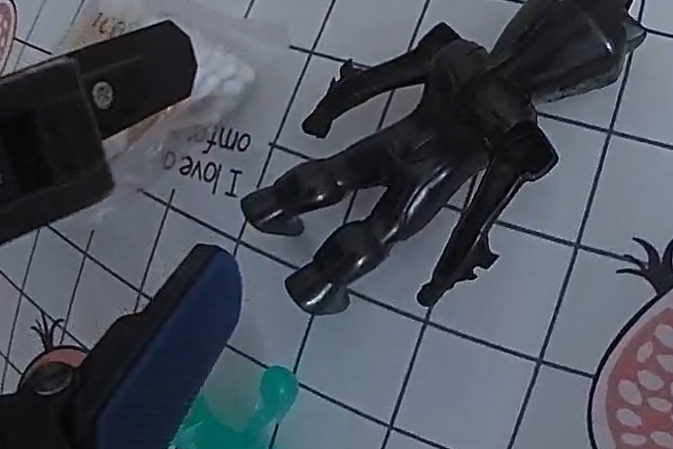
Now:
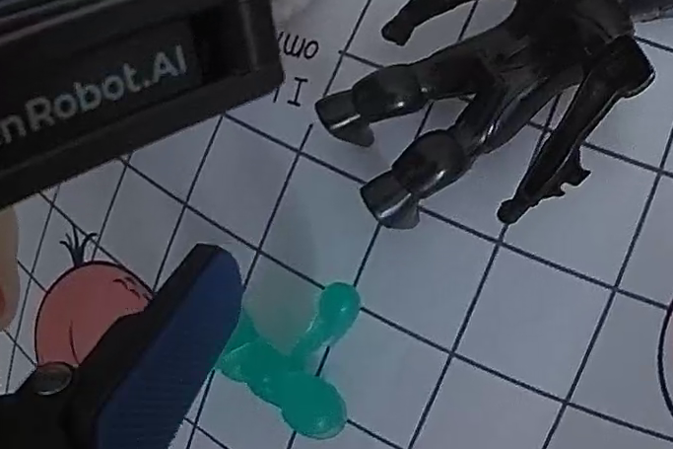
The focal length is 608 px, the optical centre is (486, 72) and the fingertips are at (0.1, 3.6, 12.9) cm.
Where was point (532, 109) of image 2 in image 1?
[443, 196]
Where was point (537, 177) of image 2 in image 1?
[450, 261]
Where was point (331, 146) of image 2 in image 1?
[263, 237]
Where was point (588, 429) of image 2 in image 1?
out of view
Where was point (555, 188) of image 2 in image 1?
[467, 272]
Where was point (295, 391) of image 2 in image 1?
out of view
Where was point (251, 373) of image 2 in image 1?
out of view
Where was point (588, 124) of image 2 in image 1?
[495, 209]
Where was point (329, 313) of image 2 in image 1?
[270, 395]
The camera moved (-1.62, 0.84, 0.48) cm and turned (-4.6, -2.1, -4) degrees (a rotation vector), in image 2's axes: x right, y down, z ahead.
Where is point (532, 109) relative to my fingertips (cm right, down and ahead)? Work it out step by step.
Match in image 1: (443, 196)
Lens distortion: small
Corrected for the turn = (443, 196) rotated by (4.6, 2.1, 4) degrees = (459, 143)
Shift in x = 459 - 532 = -73 px
Pixels from centre = 459 - 486 = -27 px
Depth = (focal length · move right - pixels from centre · move ahead) / shift = (608 · (-1.62) - (-27) · 0.48) / (-73) = (-984.96 - (-12.96)) / (-73) = -972 / (-73) = 13.3 cm
Right of the camera = (x - centre x) · depth / focal length = (532 - 486) · 13.3 / 608 = 1.0 cm
Down from the camera = (y - centre y) · depth / focal length = (109 - 72) · 13.3 / 608 = 0.8 cm
Offset = (right, down, depth) - fingertips = (1.0, 0.8, 13.3) - (0.1, 3.6, 12.9) = (0.9, -2.8, 0.4) cm
If I closed now, would that point be between the fingertips? no
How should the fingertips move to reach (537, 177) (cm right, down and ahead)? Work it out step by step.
Match in image 1: (450, 261)
Lens distortion: small
Corrected for the turn = (450, 261) rotated by (4.6, 2.1, 4) degrees = (462, 206)
Shift in x = 462 - 537 = -75 px
Pixels from centre = 462 - 486 = -24 px
Depth = (focal length · move right - pixels from centre · move ahead) / shift = (608 · (-1.62) - (-24) · 0.48) / (-75) = (-984.96 - (-11.52)) / (-75) = -973.44 / (-75) = 13.0 cm
Right of the camera = (x - centre x) · depth / focal length = (537 - 486) · 13.0 / 608 = 1.1 cm
Down from the camera = (y - centre y) · depth / focal length = (177 - 72) · 13.0 / 608 = 2.2 cm
Offset = (right, down, depth) - fingertips = (1.1, 2.2, 13.0) - (0.1, 3.6, 12.9) = (1.0, -1.4, 0.1) cm
If I closed now, would that point be between the fingertips? maybe
